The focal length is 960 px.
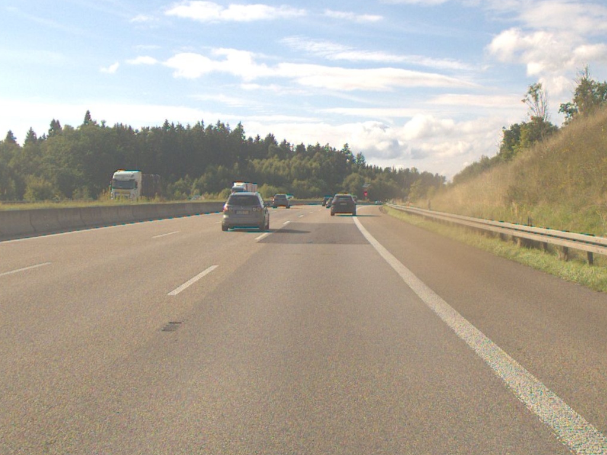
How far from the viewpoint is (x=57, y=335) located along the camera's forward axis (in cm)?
1049

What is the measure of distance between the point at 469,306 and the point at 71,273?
8405 millimetres

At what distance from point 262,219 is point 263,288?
2199cm

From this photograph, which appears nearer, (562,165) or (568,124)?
(562,165)

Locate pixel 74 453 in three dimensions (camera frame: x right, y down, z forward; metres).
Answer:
(-1.37, 1.28, 5.81)

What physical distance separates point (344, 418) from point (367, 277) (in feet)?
37.6

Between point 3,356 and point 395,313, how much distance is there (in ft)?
17.3

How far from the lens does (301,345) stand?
9863 millimetres

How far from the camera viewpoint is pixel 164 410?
6.89m

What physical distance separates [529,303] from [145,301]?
5.48m

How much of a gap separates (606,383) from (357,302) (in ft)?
19.9

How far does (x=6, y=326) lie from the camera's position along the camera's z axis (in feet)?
36.7

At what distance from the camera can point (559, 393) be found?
24.7 feet

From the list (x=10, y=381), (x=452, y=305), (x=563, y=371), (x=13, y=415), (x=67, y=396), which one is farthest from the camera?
(x=452, y=305)

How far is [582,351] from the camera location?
31.2ft

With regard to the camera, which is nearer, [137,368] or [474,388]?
[474,388]

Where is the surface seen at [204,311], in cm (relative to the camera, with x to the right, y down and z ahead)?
(-130, 105, 1265)

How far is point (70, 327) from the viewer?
36.3 feet

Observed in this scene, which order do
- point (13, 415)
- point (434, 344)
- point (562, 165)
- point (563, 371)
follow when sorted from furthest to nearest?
point (562, 165) > point (434, 344) > point (563, 371) > point (13, 415)

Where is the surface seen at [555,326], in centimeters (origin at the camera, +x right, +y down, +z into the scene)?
(300, 113, 1128)

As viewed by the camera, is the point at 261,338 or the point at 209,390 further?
the point at 261,338

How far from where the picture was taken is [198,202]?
77.5m

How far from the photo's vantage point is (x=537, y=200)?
129 feet
